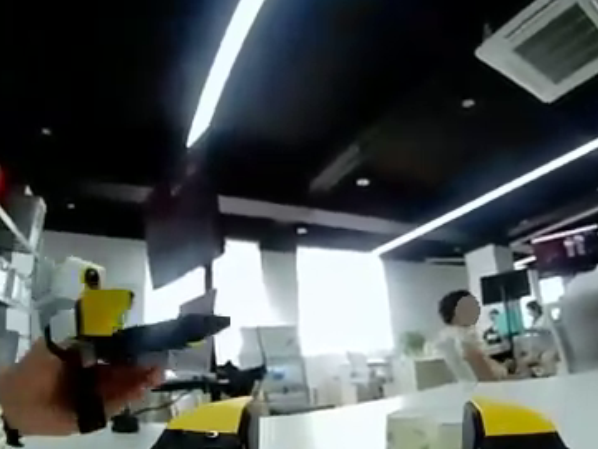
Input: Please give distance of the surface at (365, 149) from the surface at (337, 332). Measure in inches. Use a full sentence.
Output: A string stretched from the surface at (365, 149) to the surface at (337, 332) would measure 121.6 in.
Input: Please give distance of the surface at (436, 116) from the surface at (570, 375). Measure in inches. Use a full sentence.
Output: A string stretched from the surface at (436, 116) to the surface at (570, 375) would measure 107.2 in.
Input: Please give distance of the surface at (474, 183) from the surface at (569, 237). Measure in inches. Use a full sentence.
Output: A string stretched from the surface at (474, 183) to the surface at (569, 237) would measure 74.5 in.
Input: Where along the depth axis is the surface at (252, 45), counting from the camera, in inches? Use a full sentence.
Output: The surface at (252, 45) sits 89.7 in from the camera.
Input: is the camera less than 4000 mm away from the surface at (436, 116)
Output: Yes.
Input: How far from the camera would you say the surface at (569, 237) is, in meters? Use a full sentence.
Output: The surface at (569, 237) appears at a camera distance of 2.214 m.
